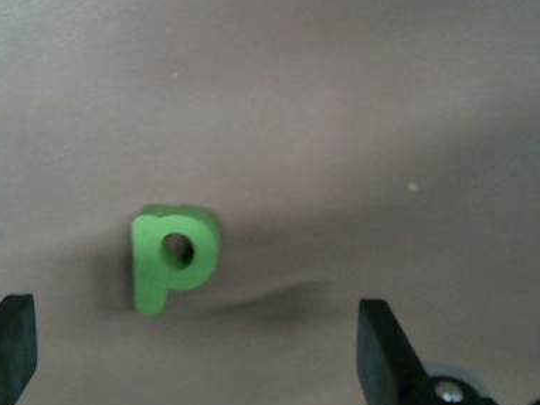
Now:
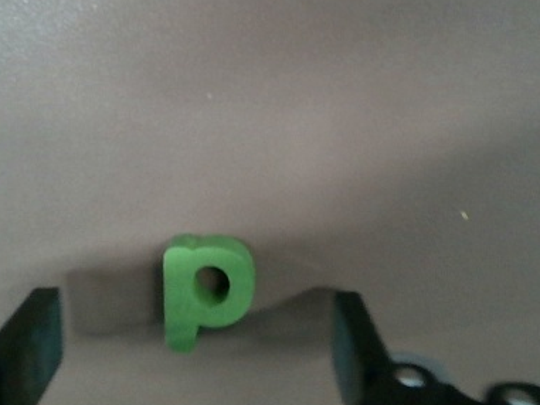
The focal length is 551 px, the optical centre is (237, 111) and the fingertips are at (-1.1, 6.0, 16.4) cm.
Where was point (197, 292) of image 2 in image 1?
[164, 259]
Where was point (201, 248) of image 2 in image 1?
[168, 216]
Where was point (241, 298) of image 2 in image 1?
[205, 262]
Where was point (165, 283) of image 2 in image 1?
[134, 251]
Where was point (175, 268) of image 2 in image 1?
[142, 235]
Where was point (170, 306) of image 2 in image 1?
[139, 272]
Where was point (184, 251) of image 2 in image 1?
[151, 219]
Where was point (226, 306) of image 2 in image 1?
[191, 270]
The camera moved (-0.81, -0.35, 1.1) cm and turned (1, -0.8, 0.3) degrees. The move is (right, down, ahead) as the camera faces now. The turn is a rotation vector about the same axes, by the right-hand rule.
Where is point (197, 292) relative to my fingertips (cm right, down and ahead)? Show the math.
In image 1: (164, 259)
Lens distortion: small
Without the rotation = (164, 259) rotated by (-1, 0.8, -0.3) degrees = (172, 269)
Disparity in x = 172 - 197 = -25 px
Pixels from centre = 172 - 237 = -65 px
Depth = (focal length * move right - pixels from centre * move ahead) / disparity = (551 * (-0.81) - (-65) * 1.1) / (-25) = (-446.31 - (-71.5)) / (-25) = -374.81 / (-25) = 15.0 cm
Right of the camera = (x - centre x) * depth / focal length = (197 - 237) * 15.0 / 551 = -1.1 cm
Down from the camera = (y - centre y) * depth / focal length = (292 - 111) * 15.0 / 551 = 4.9 cm
From the fingertips = (right, down, depth) - fingertips = (-1.1, 4.9, 15.0) - (-1.1, 6.0, 16.4) = (0.0, -1.1, -1.4) cm
Is that point where the fingertips would close? maybe
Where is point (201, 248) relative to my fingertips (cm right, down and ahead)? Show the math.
In image 1: (168, 216)
Lens distortion: small
Without the rotation = (168, 216) rotated by (-1, 0.8, -0.3) degrees = (176, 226)
Disparity in x = 176 - 201 = -25 px
Pixels from centre = 176 - 237 = -61 px
Depth = (focal length * move right - pixels from centre * move ahead) / disparity = (551 * (-0.81) - (-61) * 1.1) / (-25) = (-446.31 - (-67.1)) / (-25) = -379.21 / (-25) = 15.2 cm
Right of the camera = (x - centre x) * depth / focal length = (201 - 237) * 15.2 / 551 = -1.0 cm
Down from the camera = (y - centre y) * depth / focal length = (248 - 111) * 15.2 / 551 = 3.8 cm
From the fingertips = (right, down, depth) - fingertips = (-1.0, 3.8, 15.2) - (-1.1, 6.0, 16.4) = (0.1, -2.2, -1.2) cm
Is that point where the fingertips would close? no
